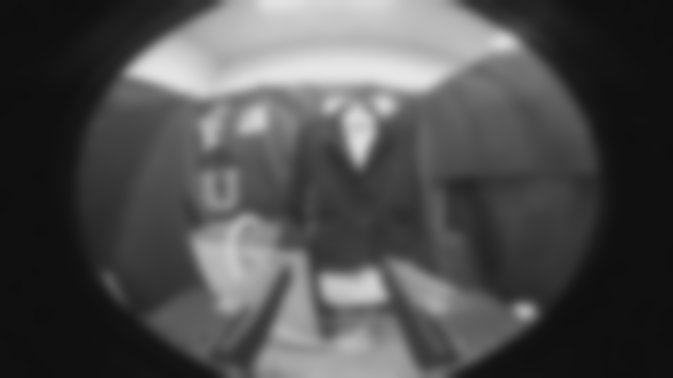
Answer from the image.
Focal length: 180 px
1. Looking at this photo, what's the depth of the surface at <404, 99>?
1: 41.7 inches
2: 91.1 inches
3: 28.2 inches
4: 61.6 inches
3: 28.2 inches
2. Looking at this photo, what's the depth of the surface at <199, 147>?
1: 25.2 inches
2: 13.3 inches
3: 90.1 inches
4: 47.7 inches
1: 25.2 inches
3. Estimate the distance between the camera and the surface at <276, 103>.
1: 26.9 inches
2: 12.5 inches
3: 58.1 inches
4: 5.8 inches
1: 26.9 inches
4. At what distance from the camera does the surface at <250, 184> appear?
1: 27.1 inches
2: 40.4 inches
1: 27.1 inches
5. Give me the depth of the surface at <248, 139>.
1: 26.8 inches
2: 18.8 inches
1: 26.8 inches
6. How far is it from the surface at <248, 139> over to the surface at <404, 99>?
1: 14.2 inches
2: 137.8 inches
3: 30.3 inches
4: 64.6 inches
3: 30.3 inches
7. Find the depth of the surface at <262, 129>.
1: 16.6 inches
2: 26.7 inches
2: 26.7 inches
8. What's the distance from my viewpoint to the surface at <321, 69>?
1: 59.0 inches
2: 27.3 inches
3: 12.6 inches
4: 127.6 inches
2: 27.3 inches
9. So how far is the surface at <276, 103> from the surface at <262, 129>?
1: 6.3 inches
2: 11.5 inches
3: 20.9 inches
1: 6.3 inches
